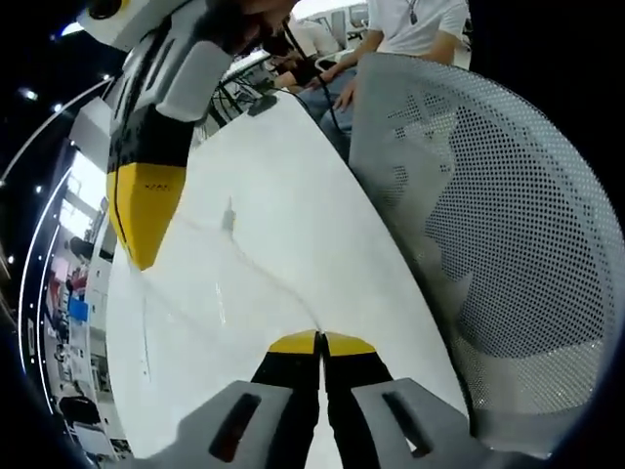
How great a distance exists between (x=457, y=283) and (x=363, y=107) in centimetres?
22.7

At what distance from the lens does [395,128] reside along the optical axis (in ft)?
0.63

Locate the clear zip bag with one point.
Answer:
(229, 249)

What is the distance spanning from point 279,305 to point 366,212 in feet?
0.51

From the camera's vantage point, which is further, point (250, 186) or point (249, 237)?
point (250, 186)

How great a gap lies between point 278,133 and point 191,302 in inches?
15.18

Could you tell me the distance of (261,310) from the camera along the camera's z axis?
0.25 meters

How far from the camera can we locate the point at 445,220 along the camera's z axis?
0.578ft

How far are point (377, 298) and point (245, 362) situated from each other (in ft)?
0.61

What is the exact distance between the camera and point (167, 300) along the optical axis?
1.118ft

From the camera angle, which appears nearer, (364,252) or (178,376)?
(364,252)

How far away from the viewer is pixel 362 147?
10.11 inches

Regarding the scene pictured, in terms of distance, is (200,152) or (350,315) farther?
(200,152)

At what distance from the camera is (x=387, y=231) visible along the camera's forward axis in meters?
0.23

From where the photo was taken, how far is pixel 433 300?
198 millimetres

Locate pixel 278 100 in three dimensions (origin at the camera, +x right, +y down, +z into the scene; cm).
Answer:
(-11.5, -40.2, 51.3)

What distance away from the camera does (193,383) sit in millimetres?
236

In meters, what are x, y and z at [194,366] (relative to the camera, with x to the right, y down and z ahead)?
(-0.204, 0.217, 0.249)

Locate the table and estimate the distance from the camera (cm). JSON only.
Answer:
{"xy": [293, 176], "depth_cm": 32.9}
